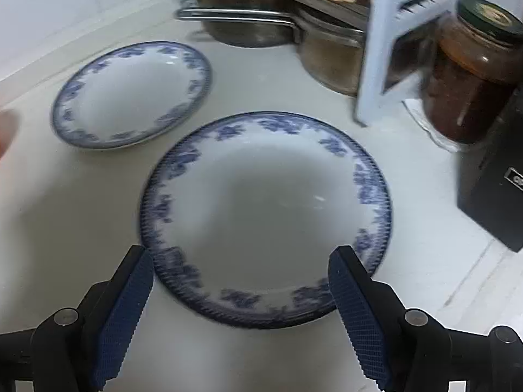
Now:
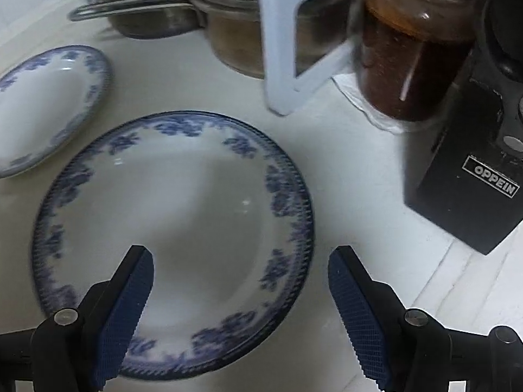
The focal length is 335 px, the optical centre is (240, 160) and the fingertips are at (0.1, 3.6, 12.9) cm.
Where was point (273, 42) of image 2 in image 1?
[373, 67]
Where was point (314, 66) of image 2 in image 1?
[392, 90]
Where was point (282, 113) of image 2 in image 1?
[366, 124]
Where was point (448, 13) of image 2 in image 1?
[502, 59]
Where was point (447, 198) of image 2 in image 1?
[490, 203]
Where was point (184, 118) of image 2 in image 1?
[283, 118]
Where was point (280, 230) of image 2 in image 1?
[365, 214]
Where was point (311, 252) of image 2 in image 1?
[389, 232]
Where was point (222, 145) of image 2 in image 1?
[317, 144]
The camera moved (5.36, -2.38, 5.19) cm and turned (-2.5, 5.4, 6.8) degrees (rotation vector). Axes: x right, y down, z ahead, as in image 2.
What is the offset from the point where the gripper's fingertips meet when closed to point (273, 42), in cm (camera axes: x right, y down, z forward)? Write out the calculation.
In image 1: (373, 67)
Lens distortion: too large to triangulate
Depth by eye: about 21.2 cm
Right of the camera: about 2.2 cm
Down from the camera: about -7.9 cm
From the fingertips = (right, down, depth) - fingertips = (2.2, -7.9, 21.2) - (0.1, 3.6, 12.9) = (2.1, -11.5, 8.3) cm
Is that point where the fingertips would close? no
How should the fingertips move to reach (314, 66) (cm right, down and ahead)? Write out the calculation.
In image 1: (392, 90)
Lens distortion: too large to triangulate
Depth by eye: about 28.0 cm
Right of the camera: about 6.4 cm
Down from the camera: about -8.2 cm
From the fingertips = (right, down, depth) - fingertips = (6.4, -8.2, 28.0) - (0.1, 3.6, 12.9) = (6.3, -11.8, 15.1) cm
Is that point where the fingertips would close? no
